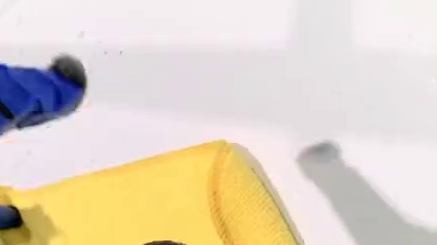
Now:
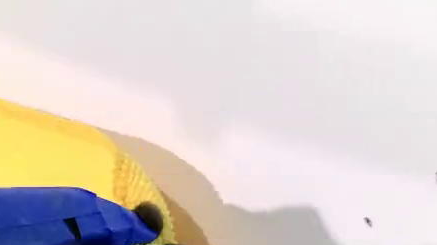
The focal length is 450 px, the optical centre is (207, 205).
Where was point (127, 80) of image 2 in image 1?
[279, 128]
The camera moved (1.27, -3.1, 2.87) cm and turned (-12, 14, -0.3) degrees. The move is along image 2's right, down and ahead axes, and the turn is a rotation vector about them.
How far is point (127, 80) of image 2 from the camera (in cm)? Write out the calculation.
Match in image 1: (279, 128)
Lens distortion: small
Without the rotation = (279, 128) rotated by (12, -14, 0.3) degrees = (170, 27)
Shift in y = 27 − 80 = -53 px
Pixels from centre = 27 − 205 = -178 px
Depth = (focal length × move down − pixels from centre × move ahead) ÷ shift = (450 × (-3.1) − (-178) × 2.87) ÷ (-53) = (-1395 − (-510.86)) ÷ (-53) = -884.14 ÷ (-53) = 16.7 cm
